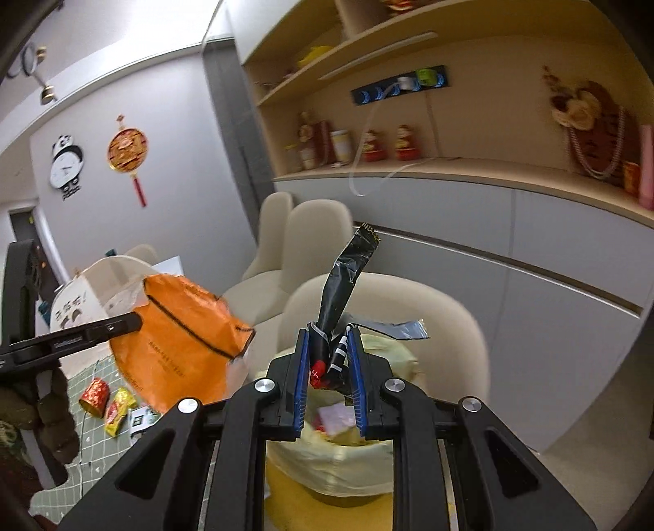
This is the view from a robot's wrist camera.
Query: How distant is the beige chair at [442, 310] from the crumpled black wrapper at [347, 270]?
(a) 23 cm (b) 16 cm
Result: a
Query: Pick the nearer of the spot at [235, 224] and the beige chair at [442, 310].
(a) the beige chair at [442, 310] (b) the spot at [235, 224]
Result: a
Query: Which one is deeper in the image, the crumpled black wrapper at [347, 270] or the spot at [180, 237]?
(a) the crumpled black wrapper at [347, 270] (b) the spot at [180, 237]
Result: b
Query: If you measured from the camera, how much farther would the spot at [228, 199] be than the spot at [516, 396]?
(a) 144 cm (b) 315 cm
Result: a
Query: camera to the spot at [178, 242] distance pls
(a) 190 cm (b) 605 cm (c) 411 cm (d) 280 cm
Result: a
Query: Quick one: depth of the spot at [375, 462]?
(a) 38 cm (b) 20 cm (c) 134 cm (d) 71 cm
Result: b
